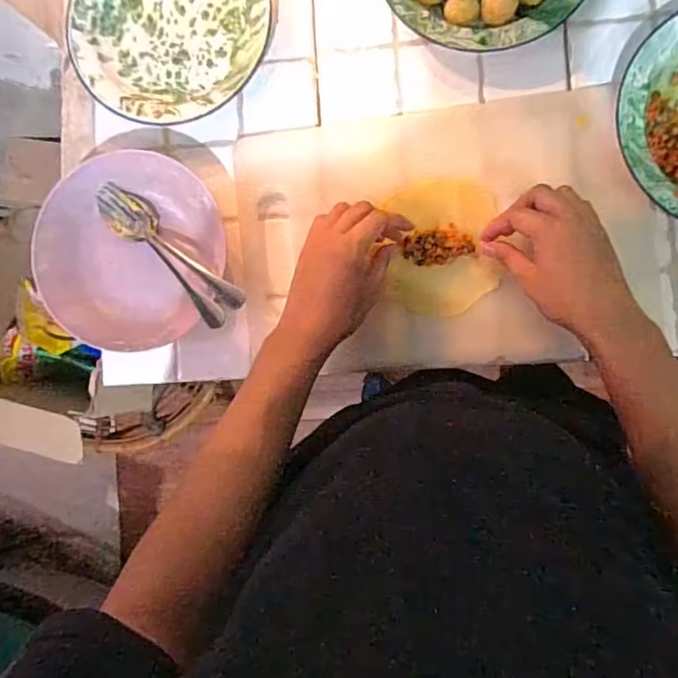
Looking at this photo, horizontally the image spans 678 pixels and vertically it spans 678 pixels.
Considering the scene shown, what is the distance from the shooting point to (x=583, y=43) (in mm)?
522

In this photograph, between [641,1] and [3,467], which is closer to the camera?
[641,1]

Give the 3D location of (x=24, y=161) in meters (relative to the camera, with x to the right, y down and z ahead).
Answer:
(-0.483, -0.274, 0.825)

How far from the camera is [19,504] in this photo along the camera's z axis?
1.472 metres

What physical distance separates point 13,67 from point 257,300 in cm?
42.6

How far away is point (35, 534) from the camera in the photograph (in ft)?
4.820

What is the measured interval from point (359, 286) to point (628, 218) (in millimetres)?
272

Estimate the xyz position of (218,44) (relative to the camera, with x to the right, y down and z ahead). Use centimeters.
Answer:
(-12.7, -31.1, 56.0)

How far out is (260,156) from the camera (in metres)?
0.554

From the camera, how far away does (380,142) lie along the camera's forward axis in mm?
539

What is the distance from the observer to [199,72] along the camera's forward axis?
0.566 meters

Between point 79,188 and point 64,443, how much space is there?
48.2cm

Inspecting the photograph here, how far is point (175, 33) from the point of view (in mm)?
566

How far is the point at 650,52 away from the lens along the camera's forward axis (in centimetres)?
48.6

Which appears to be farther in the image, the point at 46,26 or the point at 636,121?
the point at 46,26

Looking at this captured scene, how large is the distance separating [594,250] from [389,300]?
0.626ft

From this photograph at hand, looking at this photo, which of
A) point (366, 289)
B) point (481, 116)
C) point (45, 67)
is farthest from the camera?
point (45, 67)

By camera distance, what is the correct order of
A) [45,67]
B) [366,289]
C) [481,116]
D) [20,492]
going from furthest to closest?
[20,492] > [45,67] > [481,116] > [366,289]

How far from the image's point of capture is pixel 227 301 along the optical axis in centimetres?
51.3

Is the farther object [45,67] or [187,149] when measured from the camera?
[45,67]

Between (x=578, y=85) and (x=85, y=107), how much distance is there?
0.518 m

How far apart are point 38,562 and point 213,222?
4.436 feet

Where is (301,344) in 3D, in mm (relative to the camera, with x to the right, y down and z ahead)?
(-32, 5, 460)
